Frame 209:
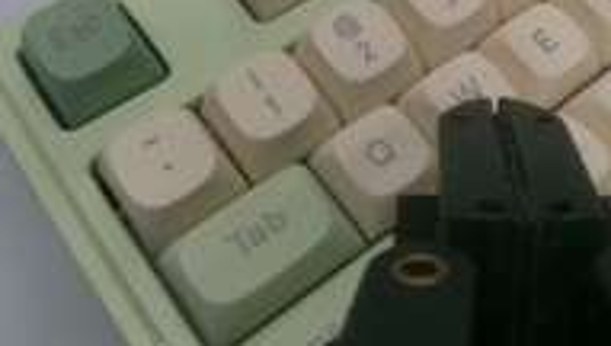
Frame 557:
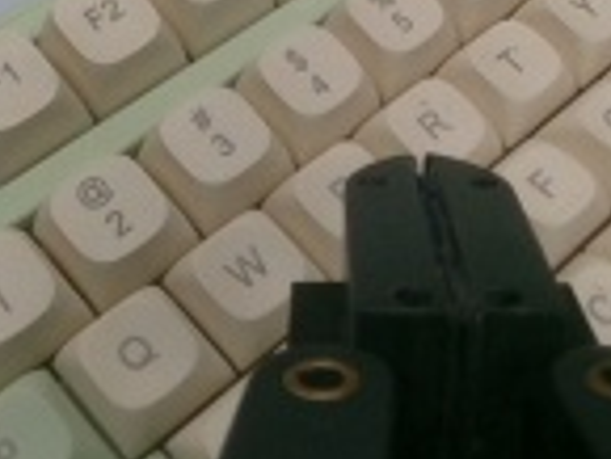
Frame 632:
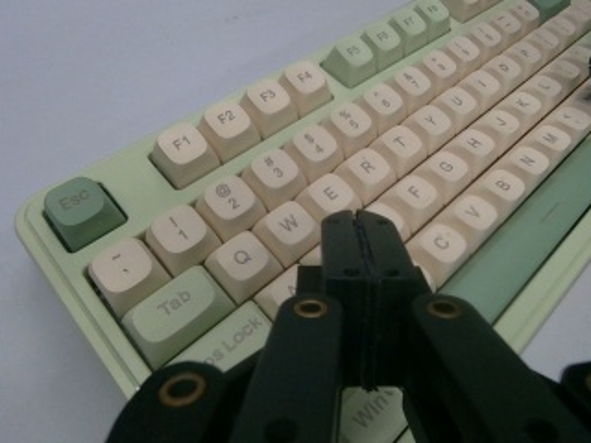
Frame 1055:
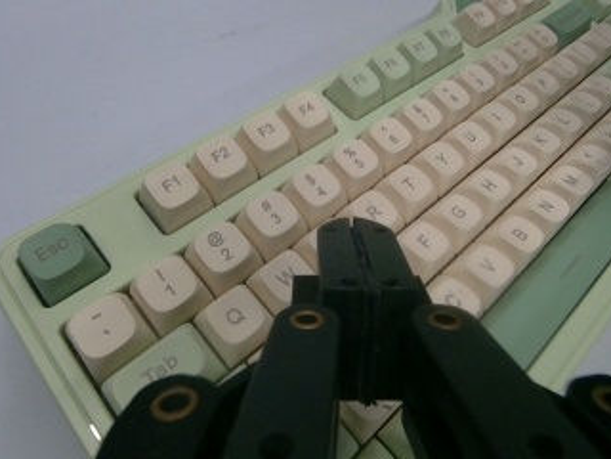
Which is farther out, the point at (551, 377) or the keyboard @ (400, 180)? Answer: The keyboard @ (400, 180) is the farther one.
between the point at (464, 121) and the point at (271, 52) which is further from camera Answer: The point at (271, 52) lies farther out.
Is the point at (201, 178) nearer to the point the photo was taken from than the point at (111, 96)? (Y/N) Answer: Y.
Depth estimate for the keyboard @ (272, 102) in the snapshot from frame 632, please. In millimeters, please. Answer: I'd say 153 millimeters.
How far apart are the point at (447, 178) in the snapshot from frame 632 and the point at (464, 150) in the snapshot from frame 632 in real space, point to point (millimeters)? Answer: Around 18 millimeters.
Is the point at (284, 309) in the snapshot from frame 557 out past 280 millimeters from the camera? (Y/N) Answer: N.
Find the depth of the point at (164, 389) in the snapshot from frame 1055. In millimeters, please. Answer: It's about 60 millimeters away.
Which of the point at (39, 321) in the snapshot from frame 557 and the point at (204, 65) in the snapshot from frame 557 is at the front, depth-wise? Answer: Pretty sure it's the point at (39, 321) in the snapshot from frame 557.
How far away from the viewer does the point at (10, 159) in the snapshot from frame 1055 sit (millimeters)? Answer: Roughly 180 millimeters.
